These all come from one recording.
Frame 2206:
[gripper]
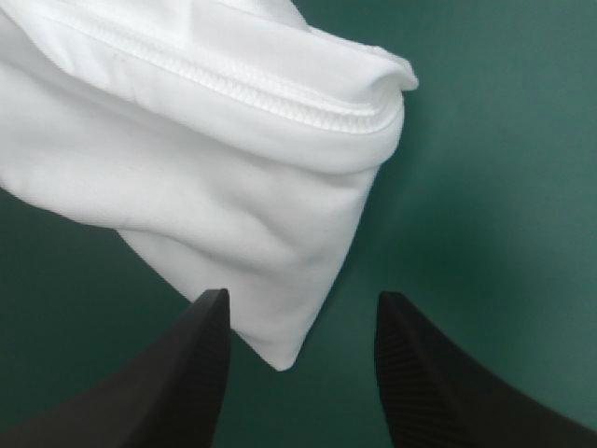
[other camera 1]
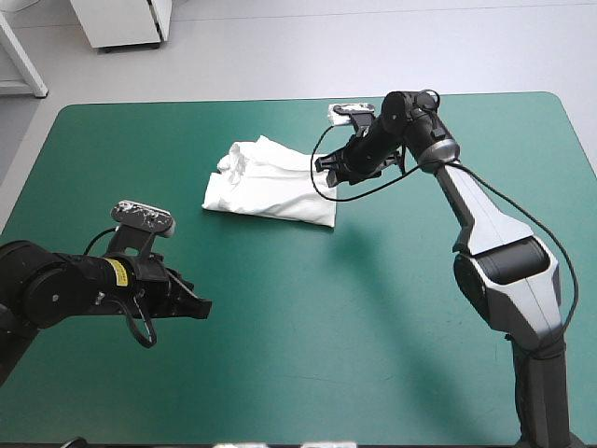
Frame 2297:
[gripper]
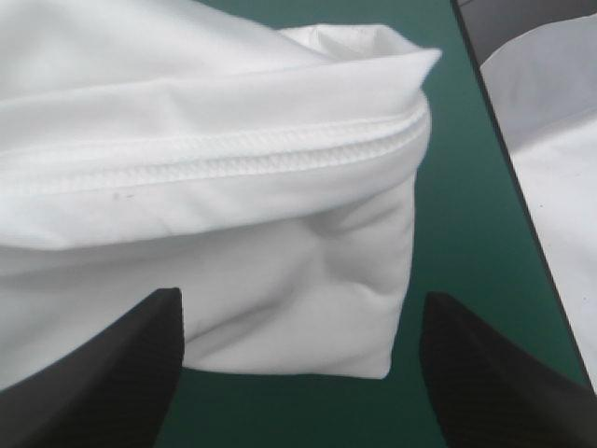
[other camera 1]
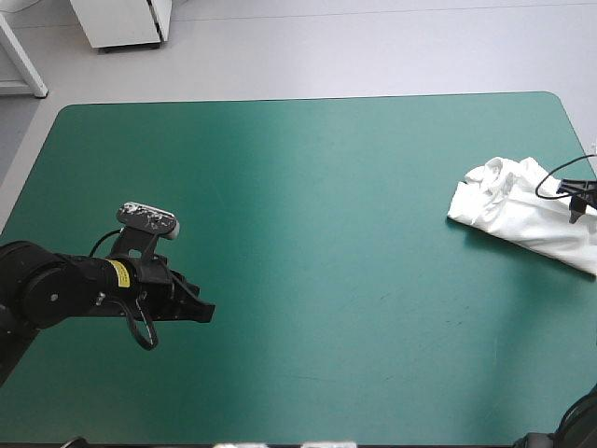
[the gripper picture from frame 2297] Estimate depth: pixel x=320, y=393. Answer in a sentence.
The camera is separated from pixel x=320, y=393 by 0.223 m.

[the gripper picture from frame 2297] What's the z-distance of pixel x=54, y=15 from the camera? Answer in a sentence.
The depth of pixel x=54, y=15 is 0.180 m.

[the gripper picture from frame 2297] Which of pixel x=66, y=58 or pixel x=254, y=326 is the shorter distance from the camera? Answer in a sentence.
Depth-wise, of pixel x=66, y=58 and pixel x=254, y=326, the nearer is pixel x=66, y=58.

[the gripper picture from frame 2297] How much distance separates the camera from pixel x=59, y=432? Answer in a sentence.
From where the picture was taken, pixel x=59, y=432 is about 0.063 m away.

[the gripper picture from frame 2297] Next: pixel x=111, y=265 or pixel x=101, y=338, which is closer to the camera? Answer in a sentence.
For pixel x=111, y=265 versus pixel x=101, y=338, closer to the camera is pixel x=101, y=338.

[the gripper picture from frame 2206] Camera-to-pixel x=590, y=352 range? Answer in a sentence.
From the lens, pixel x=590, y=352 is about 0.175 m away.

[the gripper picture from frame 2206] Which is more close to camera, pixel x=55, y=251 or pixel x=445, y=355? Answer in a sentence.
In the depth comparison of pixel x=55, y=251 and pixel x=445, y=355, the closer one is pixel x=445, y=355.

